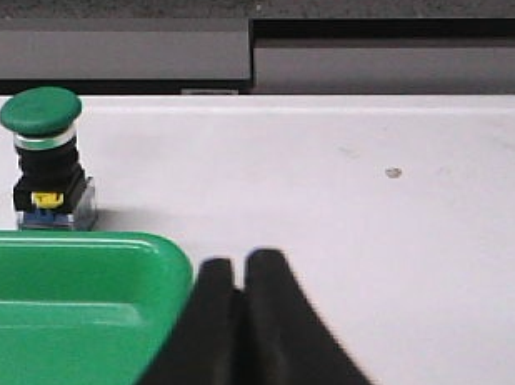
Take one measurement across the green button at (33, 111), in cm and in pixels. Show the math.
Physical span ≈ 3.6 cm
Opposite edges: (0, 111), (79, 111)
Apparent span = 79 - 0 = 79 px
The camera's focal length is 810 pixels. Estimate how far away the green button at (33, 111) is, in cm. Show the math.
Distance = focal length × physical span / apparent span = 810 × 3.6 / 79 = 36.9 cm
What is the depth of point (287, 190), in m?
0.450
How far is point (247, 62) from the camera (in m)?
0.546
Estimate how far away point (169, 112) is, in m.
0.535
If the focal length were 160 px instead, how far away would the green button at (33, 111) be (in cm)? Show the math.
Distance = focal length × physical span / apparent span = 160 × 3.6 / 79 = 7.3 cm
